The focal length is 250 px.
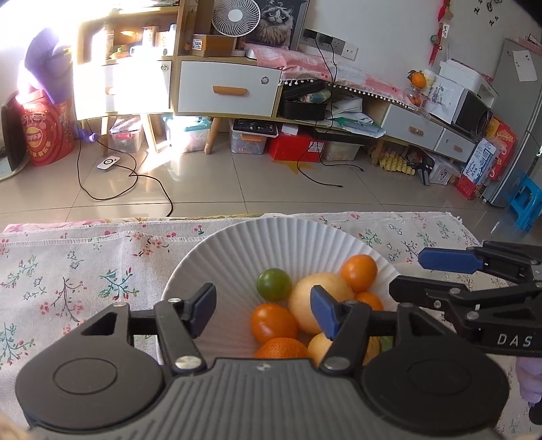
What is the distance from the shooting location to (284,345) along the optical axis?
14.2 cm

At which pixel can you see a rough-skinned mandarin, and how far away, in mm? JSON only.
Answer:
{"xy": [280, 349], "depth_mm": 139}

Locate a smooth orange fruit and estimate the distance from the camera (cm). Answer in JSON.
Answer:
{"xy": [359, 272], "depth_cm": 19.5}

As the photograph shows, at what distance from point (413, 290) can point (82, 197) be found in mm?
914

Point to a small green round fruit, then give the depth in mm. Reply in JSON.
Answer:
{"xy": [273, 284], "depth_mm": 184}

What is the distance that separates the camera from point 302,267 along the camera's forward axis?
22.3cm

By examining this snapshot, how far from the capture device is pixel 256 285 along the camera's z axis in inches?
7.51

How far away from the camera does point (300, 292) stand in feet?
0.588

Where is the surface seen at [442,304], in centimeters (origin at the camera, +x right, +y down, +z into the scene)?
(9.5, 3.9, 10.5)

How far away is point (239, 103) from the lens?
85.5cm

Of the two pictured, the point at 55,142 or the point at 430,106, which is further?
the point at 430,106

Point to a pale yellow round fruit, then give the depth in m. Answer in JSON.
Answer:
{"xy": [302, 303], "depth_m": 0.174}

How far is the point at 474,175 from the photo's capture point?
129.6 centimetres

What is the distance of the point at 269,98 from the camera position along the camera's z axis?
2.831ft

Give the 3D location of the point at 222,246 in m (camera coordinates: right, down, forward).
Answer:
(-0.033, 0.012, 0.199)

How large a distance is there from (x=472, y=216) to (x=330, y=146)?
1119 mm

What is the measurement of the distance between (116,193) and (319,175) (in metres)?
0.811

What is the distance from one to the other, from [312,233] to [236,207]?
59.1 cm

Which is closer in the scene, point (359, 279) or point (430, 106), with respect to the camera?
point (359, 279)

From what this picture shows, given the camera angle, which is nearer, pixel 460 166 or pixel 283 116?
pixel 283 116

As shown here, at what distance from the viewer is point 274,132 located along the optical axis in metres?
0.980
